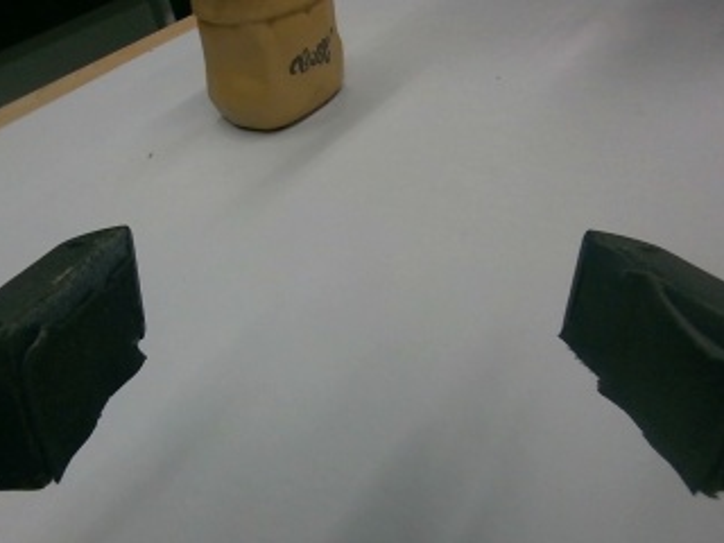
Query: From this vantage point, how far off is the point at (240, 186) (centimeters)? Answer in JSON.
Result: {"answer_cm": 24.6}
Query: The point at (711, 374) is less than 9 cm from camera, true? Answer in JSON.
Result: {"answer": true}
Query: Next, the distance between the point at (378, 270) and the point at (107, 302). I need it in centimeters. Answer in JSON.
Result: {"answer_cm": 12.6}
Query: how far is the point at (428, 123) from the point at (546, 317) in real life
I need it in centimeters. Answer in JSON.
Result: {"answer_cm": 13.9}
